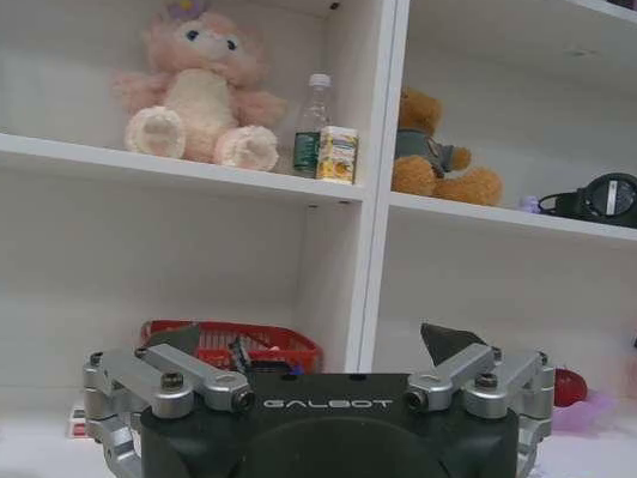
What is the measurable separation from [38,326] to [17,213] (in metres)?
0.176

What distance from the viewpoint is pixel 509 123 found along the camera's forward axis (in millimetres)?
977

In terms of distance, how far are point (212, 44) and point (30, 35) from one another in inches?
11.64

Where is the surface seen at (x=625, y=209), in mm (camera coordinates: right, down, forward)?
(509, -50, 806)

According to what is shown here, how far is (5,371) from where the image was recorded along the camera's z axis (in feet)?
2.241

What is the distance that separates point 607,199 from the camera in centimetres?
82.3

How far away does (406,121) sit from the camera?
31.04 inches

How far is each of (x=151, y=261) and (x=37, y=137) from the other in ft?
0.848

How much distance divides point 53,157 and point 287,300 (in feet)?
1.501

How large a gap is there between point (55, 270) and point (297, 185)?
16.40 inches

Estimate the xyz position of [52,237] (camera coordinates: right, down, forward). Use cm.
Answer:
(-41.2, -0.2, 69.9)

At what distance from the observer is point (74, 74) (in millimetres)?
703

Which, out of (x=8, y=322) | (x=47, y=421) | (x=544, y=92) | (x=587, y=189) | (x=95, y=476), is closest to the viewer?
(x=95, y=476)

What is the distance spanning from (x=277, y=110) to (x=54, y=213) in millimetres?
378

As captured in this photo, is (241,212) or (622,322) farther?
(622,322)

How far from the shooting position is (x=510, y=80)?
3.190 feet

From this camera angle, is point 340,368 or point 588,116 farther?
point 588,116

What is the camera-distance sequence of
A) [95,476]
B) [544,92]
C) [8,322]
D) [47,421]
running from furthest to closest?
[544,92]
[8,322]
[47,421]
[95,476]

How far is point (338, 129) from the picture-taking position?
63.2 cm

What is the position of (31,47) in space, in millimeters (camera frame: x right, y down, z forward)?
(-440, -294, 681)

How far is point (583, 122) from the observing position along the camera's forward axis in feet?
3.419

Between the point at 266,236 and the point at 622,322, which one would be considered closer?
the point at 266,236

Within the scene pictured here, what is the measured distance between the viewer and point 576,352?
1.051m
